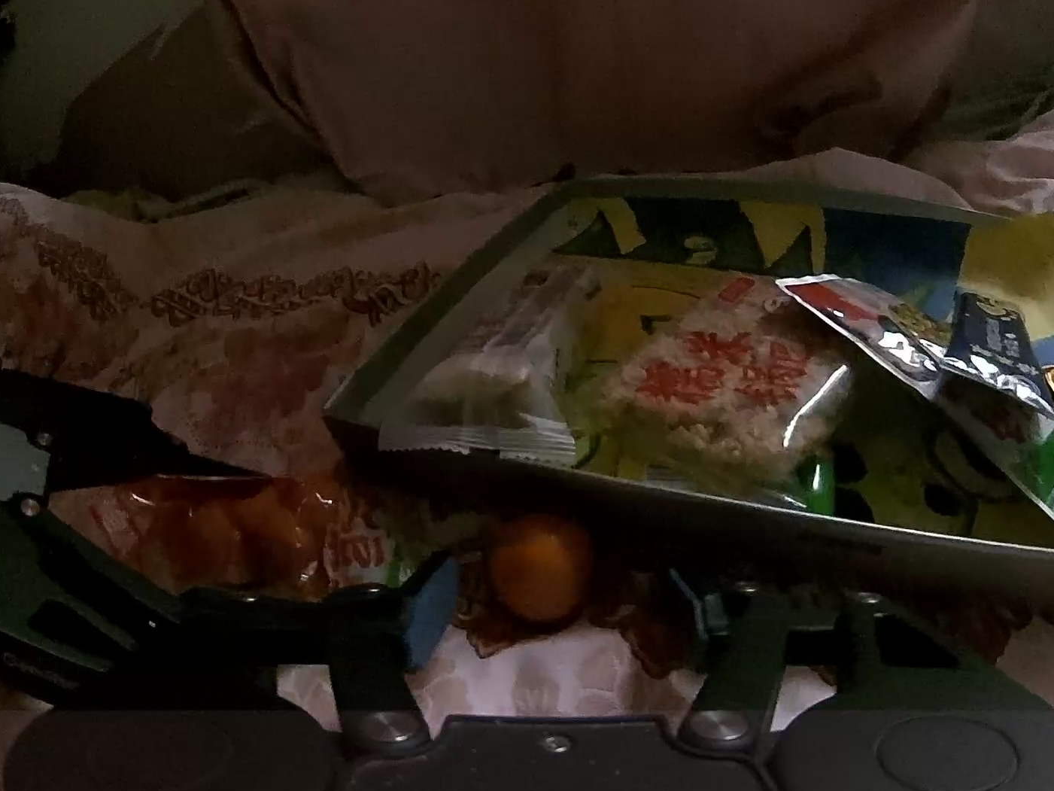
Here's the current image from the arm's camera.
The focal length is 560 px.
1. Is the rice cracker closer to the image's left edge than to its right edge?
no
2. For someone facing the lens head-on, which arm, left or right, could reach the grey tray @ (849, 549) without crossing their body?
left
